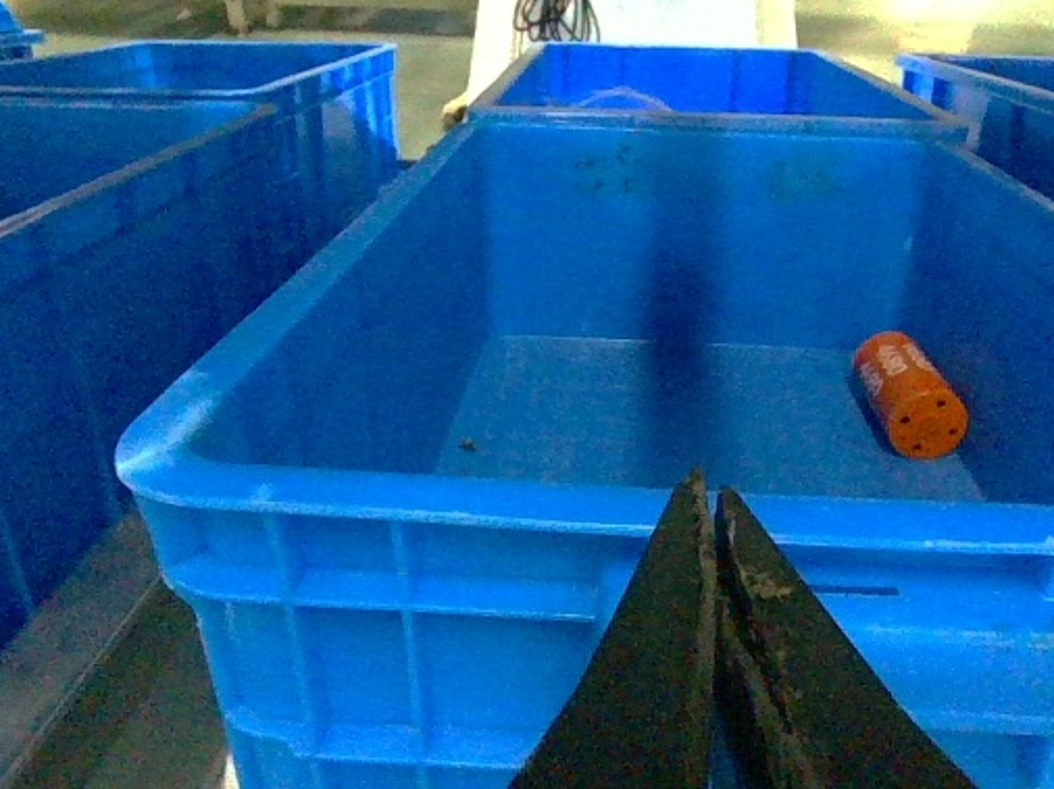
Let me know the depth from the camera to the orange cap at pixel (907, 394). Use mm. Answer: 471 mm
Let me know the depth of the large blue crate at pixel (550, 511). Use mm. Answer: 166 mm
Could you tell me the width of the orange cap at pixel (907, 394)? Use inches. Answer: 1.8 in
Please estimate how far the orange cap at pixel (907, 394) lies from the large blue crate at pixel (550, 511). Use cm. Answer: 35.4 cm
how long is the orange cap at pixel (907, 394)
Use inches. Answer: 3.4 in
